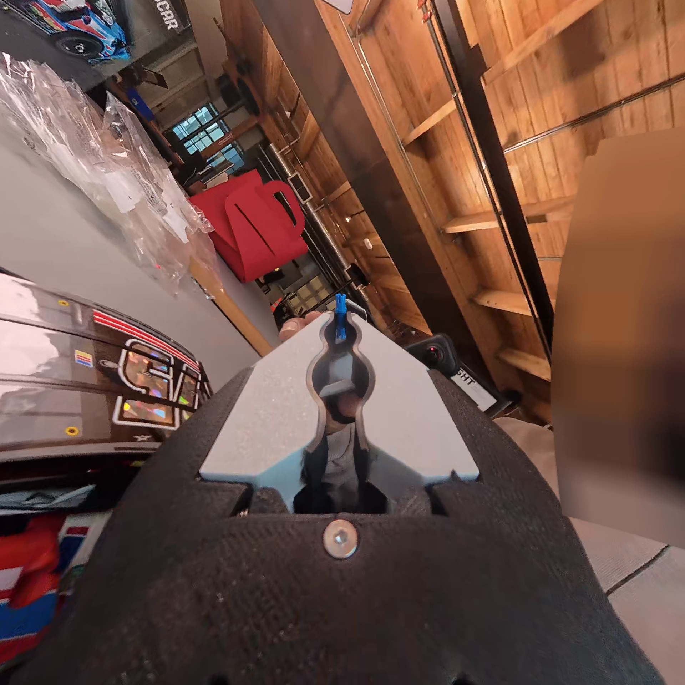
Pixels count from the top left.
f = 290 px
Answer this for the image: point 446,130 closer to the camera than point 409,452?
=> no
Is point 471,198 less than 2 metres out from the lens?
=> no
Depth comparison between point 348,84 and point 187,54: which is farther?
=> point 187,54
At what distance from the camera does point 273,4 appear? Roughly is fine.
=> 3.4 metres
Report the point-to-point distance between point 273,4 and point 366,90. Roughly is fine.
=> 1.5 metres
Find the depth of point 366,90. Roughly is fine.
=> 3.4 metres
